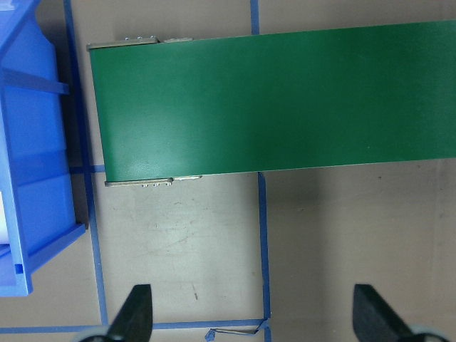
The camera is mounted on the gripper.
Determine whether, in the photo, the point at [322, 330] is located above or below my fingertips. below
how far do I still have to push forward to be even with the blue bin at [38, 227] 21.0 centimeters
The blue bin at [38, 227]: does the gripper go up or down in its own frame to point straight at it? down
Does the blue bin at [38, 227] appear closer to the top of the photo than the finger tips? yes
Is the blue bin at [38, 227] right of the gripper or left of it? left
